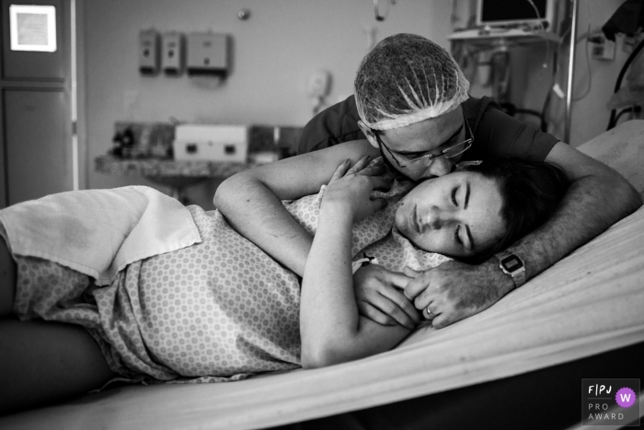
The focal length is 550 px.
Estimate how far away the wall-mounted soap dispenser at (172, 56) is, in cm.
395.7
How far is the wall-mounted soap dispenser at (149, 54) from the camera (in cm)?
395.1
